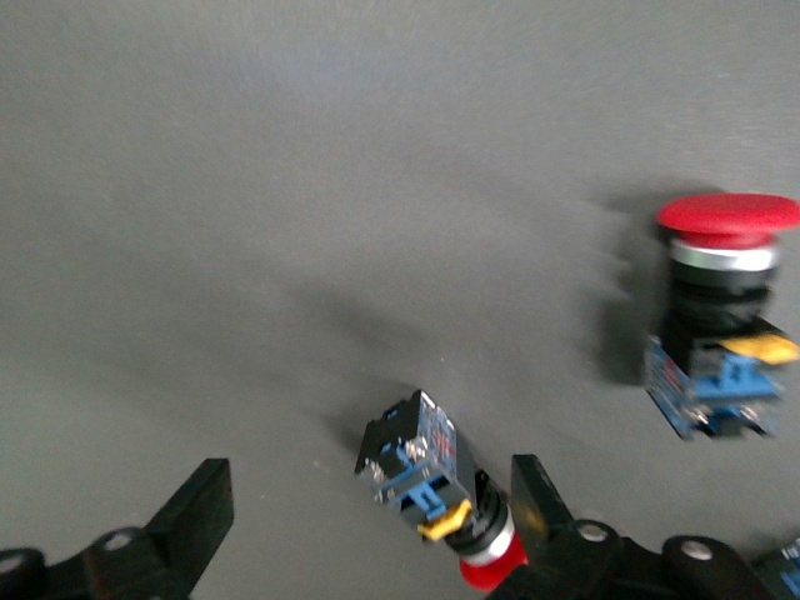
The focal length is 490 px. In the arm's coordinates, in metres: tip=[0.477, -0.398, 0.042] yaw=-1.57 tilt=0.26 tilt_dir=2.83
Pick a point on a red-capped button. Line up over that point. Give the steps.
Red-capped button: pixel (734, 221)
Going straight down, the gripper lands at: (378, 462)
Error right in the image ~ 0.111 m
Error up in the image ~ 0.087 m
Image right, in the arm's axes = (cos(yaw), sin(yaw)) = (cos(-1.57), sin(-1.57)) = (0.001, -1.000)
Image up, in the arm's axes = (-sin(yaw), cos(yaw)) = (1.000, 0.001)
Move = error right * image right + error up * image up = 0.111 * (0.001, -1.000) + 0.087 * (1.000, 0.001) = (0.087, -0.111) m
New position = tip + move = (0.477, -0.398) + (0.087, -0.111) = (0.564, -0.509) m
Length of the move = sqrt(0.087**2 + (-0.111)**2) = 0.141 m
Already lined up (within 0.02 m)? 0.141 >= 0.02, so no
